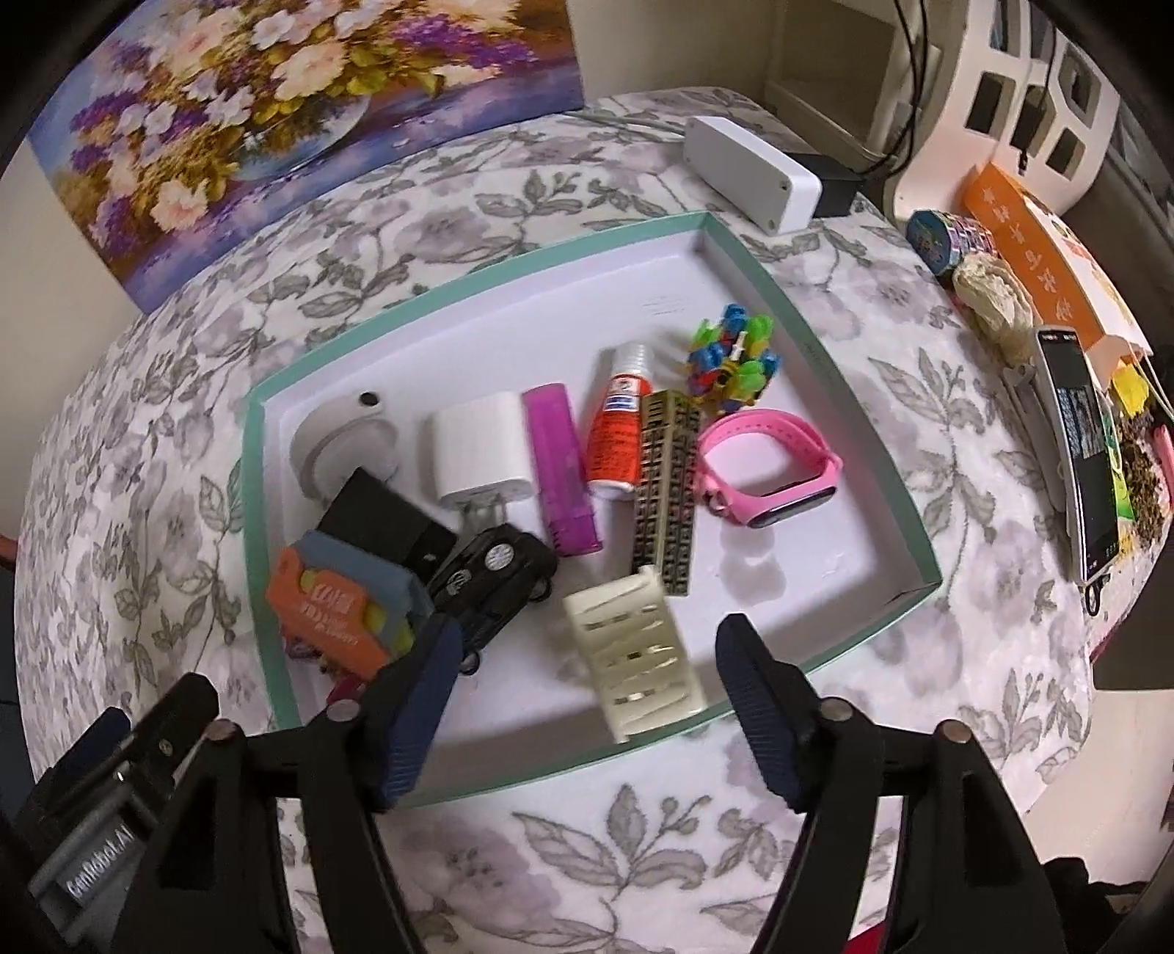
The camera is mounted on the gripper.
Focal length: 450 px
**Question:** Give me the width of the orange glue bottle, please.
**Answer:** 1.9 cm

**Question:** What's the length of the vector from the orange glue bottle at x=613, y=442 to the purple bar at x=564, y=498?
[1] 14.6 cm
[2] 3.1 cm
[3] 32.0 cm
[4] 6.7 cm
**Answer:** [2] 3.1 cm

